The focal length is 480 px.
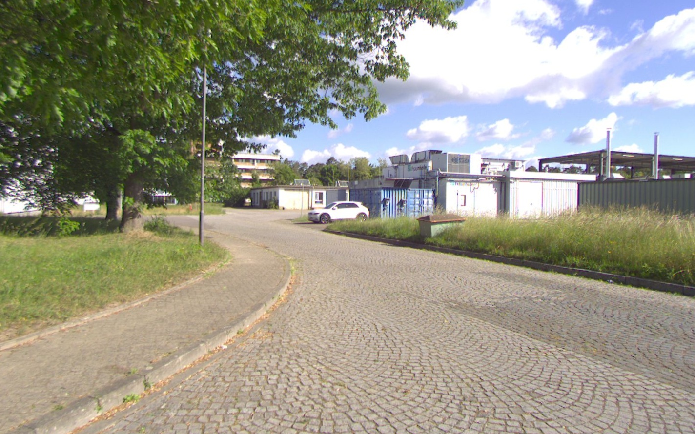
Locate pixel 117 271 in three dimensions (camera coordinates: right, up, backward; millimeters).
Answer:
(-3781, -859, -7797)

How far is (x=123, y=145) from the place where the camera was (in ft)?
46.1

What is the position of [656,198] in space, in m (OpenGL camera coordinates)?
(11.64, 0.69, -18.95)

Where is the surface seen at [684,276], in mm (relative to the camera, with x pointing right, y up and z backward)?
(6812, -1160, -10253)

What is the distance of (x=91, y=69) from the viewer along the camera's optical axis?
497cm

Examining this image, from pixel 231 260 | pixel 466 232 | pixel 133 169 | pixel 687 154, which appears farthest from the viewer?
pixel 687 154

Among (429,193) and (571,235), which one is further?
(429,193)

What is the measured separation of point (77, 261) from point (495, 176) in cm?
3733

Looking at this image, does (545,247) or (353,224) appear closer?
(545,247)

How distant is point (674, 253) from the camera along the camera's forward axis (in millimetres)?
10929

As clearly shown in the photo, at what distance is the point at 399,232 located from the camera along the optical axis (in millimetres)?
20951

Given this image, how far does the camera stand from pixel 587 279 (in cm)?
1041

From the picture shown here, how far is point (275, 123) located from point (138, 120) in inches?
171

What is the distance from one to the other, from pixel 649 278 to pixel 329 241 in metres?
10.9

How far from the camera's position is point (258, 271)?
978cm

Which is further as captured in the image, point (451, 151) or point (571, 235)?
point (451, 151)

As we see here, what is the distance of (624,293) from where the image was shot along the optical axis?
8.70 metres

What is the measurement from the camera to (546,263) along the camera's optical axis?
1317 centimetres

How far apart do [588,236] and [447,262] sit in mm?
3942

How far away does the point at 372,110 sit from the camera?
17.5 m

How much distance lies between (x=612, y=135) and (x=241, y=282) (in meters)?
51.6

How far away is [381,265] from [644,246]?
5.99 meters

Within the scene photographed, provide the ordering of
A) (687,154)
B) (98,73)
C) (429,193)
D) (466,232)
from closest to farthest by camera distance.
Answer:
(98,73), (466,232), (429,193), (687,154)
